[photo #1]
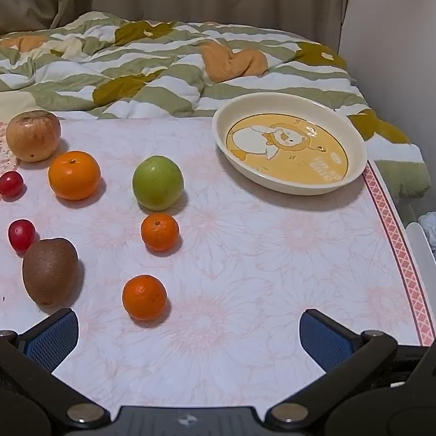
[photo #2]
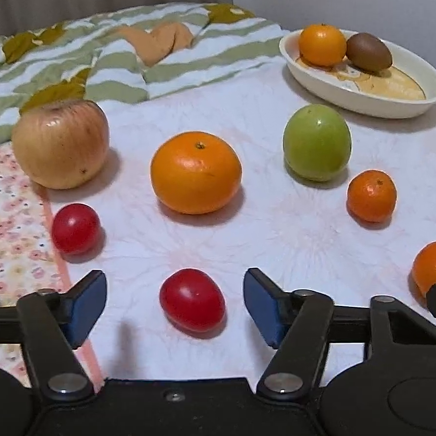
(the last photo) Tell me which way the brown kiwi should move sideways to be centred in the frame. left
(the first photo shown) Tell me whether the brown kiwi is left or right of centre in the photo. left
